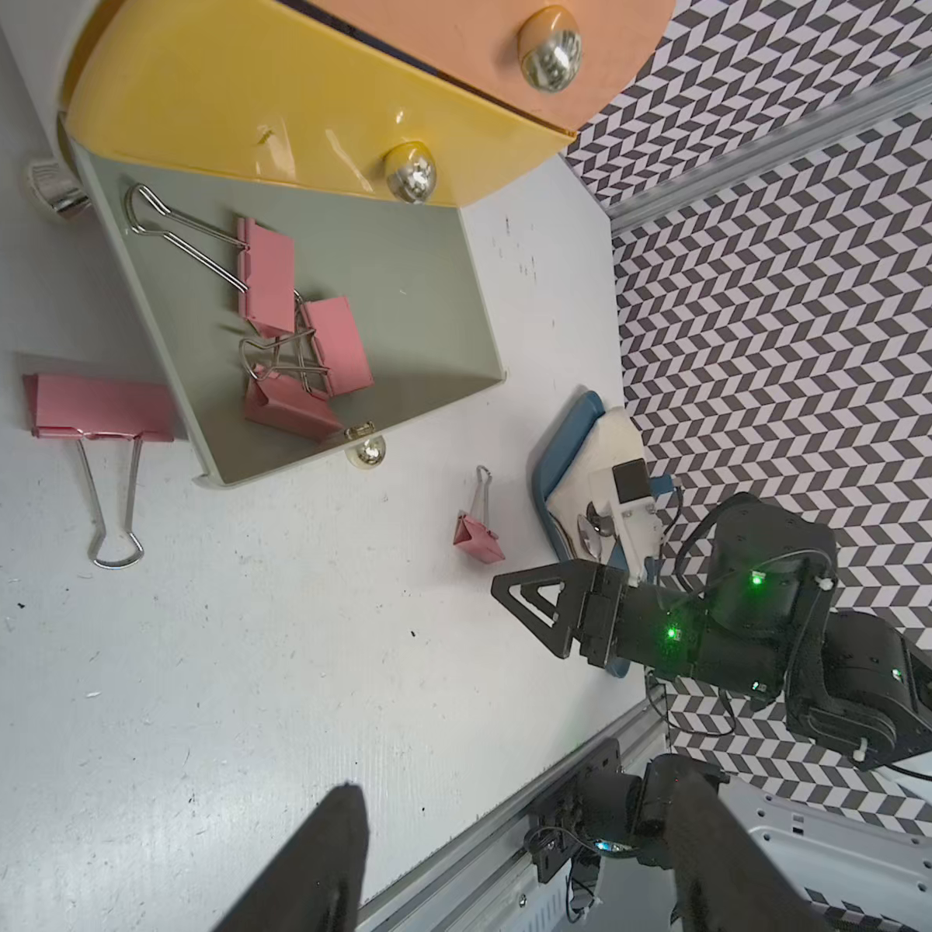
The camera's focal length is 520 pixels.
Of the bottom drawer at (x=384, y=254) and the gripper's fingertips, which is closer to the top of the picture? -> the bottom drawer at (x=384, y=254)
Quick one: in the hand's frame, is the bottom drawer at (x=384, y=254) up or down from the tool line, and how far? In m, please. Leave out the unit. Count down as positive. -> -0.068
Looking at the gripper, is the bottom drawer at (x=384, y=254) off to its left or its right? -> left
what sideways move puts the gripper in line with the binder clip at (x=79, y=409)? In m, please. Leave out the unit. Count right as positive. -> -0.181
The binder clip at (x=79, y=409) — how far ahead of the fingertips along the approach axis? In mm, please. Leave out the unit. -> 158
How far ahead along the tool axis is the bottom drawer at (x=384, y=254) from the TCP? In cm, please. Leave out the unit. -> 30.3
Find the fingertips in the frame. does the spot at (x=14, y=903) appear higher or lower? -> lower
